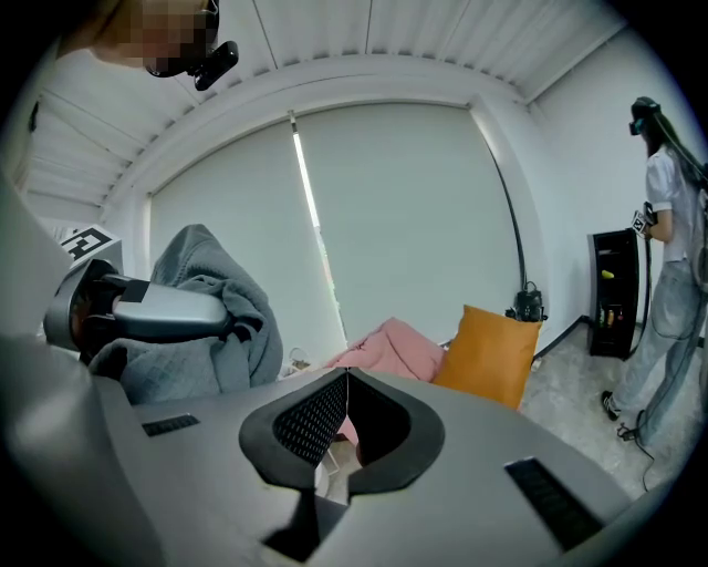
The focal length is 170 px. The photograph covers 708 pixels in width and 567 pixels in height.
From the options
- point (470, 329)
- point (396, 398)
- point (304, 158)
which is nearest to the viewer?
point (396, 398)

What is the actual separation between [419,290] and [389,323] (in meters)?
0.384

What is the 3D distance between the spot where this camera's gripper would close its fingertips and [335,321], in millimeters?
1085

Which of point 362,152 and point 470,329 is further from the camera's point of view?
point 362,152

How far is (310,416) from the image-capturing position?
67 mm

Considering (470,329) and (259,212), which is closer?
(470,329)

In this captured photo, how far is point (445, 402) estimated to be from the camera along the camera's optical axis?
0.199 ft

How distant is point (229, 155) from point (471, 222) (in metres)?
2.061

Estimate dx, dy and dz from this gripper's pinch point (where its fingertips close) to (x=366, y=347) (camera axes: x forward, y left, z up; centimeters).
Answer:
(63.1, -7.1, -23.6)

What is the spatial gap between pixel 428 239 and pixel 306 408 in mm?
1231

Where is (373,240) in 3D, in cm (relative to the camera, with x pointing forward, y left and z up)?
(108.3, -13.7, 28.6)

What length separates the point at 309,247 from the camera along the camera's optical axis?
1.103 m

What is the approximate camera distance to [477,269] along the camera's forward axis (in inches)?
44.95

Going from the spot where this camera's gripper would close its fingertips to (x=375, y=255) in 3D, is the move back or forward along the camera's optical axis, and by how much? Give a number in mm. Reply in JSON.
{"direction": "forward", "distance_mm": 984}

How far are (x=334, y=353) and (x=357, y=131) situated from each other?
1711 mm

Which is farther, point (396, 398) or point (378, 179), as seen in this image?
point (378, 179)

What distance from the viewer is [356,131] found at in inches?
40.14

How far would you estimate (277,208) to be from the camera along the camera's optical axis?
1.067m

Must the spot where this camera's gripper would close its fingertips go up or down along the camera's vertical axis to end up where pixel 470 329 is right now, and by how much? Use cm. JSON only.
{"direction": "down", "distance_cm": 15.5}

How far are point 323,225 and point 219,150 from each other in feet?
4.125

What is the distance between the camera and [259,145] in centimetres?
101.5

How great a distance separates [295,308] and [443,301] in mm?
1067

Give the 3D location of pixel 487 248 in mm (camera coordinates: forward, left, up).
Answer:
(1136, -1098, 289)

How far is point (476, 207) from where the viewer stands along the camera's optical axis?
1.105m

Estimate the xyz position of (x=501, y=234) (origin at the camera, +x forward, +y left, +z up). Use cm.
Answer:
(113.5, -128.9, 43.2)

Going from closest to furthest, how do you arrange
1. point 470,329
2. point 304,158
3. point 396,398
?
point 396,398
point 470,329
point 304,158

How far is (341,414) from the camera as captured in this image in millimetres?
93
